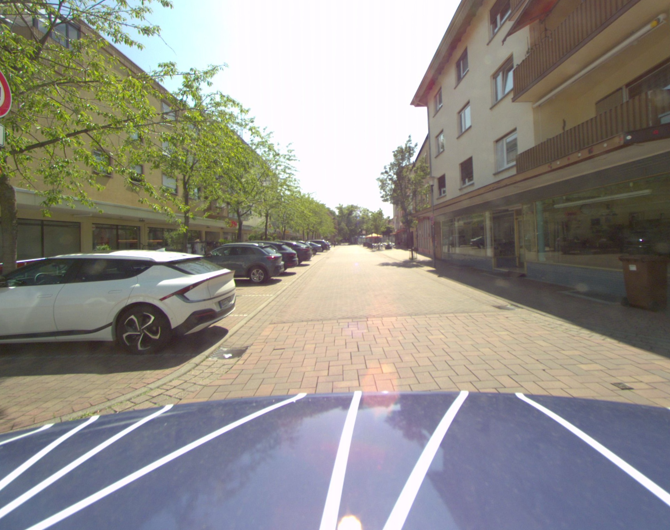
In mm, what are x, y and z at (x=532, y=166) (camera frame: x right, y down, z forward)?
(6128, -3020, 8976)

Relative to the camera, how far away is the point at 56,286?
5094 millimetres

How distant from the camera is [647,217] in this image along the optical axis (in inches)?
436

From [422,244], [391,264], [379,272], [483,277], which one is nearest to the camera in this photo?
[483,277]

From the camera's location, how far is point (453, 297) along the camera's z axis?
8.91 metres

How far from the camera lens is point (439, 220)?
20273 mm

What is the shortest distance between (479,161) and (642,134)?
8650 millimetres

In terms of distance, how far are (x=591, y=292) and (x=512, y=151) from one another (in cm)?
656

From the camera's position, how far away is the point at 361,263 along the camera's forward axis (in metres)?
20.9

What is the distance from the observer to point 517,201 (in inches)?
432

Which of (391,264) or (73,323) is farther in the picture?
(391,264)

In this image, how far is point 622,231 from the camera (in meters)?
11.9

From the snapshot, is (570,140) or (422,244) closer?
(570,140)

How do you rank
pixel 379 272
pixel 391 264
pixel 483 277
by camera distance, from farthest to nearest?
pixel 391 264 → pixel 379 272 → pixel 483 277

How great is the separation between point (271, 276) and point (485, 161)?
34.4ft

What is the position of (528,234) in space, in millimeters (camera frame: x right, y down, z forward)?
(8436, -1297, 12923)

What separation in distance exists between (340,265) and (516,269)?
422 inches

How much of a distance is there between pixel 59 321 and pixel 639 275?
388 inches

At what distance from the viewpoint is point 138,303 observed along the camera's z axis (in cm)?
495

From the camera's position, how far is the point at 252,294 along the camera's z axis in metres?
10.9

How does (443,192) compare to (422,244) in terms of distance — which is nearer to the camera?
(443,192)

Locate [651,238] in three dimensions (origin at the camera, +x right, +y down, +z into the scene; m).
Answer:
(10.43, -0.84, 9.48)

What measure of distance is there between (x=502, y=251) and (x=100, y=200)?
834 inches
